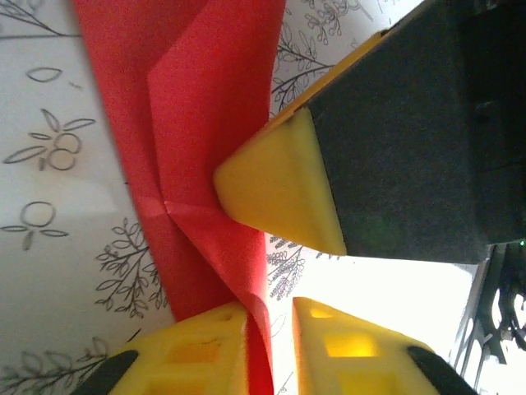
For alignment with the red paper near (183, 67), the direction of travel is left.
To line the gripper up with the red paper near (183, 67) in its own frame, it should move 25mm left and 66mm up.
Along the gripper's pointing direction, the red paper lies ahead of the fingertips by 26mm.
